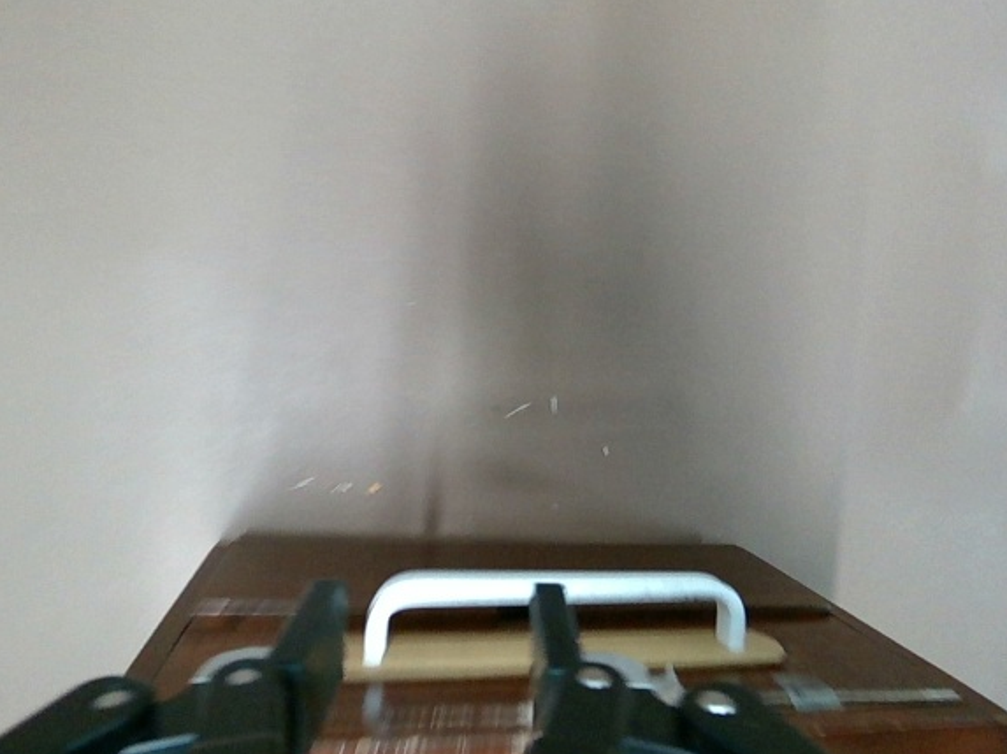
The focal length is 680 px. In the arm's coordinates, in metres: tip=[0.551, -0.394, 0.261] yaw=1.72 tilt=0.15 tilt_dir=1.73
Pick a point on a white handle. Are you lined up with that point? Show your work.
White handle: at (426, 587)
Spot straight below the gripper: (402, 426)
Gap right in the picture: about 0.004 m
Gap up in the picture: about -0.044 m
Picture right, in the arm's axes = (cos(yaw), sin(yaw)) = (cos(1.72), sin(1.72)) = (-0.149, 0.989)
Picture up, in the arm's axes = (-sin(yaw), cos(yaw)) = (-0.989, -0.149)
Move = gap right * picture right + gap up * picture up = 0.004 * (-0.149, 0.989) + (-0.044) * (-0.989, -0.149) = (0.043, 0.011) m
New position = tip + move = (0.551, -0.394) + (0.043, 0.011) = (0.594, -0.383) m
Distance to move = sqrt(0.043^2 + 0.011^2) = 0.044 m
Lined up (within 0.02 m)? 0.044 >= 0.02, so no
